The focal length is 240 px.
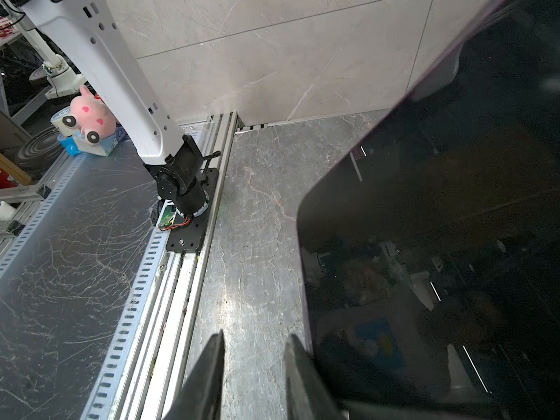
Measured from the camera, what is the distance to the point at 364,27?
52.3 cm

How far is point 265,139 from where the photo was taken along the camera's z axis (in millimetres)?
578

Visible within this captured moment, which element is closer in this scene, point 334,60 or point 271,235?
point 271,235

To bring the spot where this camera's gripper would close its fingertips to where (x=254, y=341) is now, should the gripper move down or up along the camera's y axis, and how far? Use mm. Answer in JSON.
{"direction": "down", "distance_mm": 121}

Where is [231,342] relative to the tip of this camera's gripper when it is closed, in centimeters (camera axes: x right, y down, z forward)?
(-5.9, 12.6, 23.5)

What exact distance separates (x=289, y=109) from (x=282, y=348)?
0.557 m

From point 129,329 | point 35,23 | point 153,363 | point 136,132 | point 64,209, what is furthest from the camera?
point 64,209

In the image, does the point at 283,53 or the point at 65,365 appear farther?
the point at 283,53

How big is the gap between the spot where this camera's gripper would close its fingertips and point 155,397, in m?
0.320

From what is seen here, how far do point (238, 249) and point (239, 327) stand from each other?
12.1 centimetres

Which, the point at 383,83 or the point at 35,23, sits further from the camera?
the point at 383,83

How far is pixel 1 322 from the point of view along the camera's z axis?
382mm

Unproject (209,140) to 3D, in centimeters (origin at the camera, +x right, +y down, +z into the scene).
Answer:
(-19.0, -17.2, 60.6)

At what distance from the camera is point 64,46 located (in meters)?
0.217

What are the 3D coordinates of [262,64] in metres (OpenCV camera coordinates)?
(-0.046, -0.332, 0.575)

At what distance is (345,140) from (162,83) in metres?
0.496

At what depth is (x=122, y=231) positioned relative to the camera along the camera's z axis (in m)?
0.467

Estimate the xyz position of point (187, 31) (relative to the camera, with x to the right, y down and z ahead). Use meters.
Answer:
(-0.212, -0.381, 0.515)

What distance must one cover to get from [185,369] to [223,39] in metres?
0.615

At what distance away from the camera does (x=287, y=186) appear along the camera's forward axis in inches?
18.95

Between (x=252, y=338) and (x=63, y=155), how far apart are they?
2.637ft

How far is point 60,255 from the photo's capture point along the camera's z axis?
0.452m

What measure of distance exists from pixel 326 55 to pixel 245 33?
19.3 centimetres

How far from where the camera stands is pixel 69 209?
0.529 meters

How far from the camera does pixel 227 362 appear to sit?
315 mm

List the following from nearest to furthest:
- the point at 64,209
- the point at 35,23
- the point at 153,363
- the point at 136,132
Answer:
the point at 35,23 < the point at 136,132 < the point at 153,363 < the point at 64,209

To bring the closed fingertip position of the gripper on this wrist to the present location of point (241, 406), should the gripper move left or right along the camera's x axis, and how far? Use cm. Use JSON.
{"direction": "left", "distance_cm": 3.7}
